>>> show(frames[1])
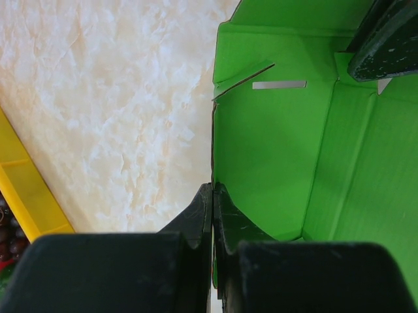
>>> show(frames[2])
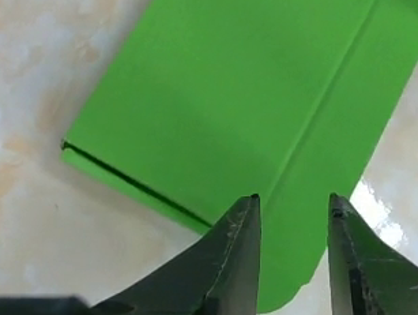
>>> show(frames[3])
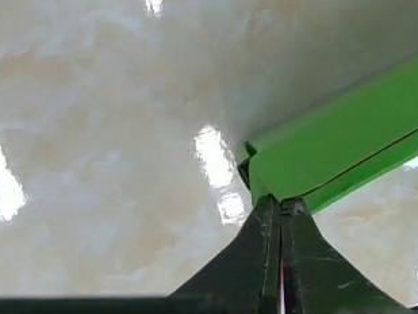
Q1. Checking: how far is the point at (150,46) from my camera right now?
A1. Approx. 22.6 centimetres.

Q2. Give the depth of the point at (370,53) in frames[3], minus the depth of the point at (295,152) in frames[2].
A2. 3.5 centimetres.

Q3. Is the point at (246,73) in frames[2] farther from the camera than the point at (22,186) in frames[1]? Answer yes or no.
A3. No.

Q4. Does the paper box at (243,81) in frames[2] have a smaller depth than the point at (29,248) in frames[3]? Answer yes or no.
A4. Yes.

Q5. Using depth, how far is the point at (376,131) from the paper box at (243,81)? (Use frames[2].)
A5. Approx. 5.4 centimetres.

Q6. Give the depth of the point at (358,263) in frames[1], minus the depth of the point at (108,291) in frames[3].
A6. -23.4 centimetres.

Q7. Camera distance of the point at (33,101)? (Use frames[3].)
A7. Approx. 23.3 centimetres.

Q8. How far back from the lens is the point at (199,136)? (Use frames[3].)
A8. Approx. 24.0 centimetres.

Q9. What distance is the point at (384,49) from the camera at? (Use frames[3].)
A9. Approx. 22.9 centimetres.

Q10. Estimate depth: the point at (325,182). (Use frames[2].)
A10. Approx. 19.2 centimetres.

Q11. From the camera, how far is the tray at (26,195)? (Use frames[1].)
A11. Approx. 36.1 centimetres.

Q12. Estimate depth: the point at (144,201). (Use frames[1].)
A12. Approx. 31.7 centimetres.

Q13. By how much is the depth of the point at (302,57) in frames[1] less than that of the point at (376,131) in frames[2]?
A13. 5.9 centimetres.

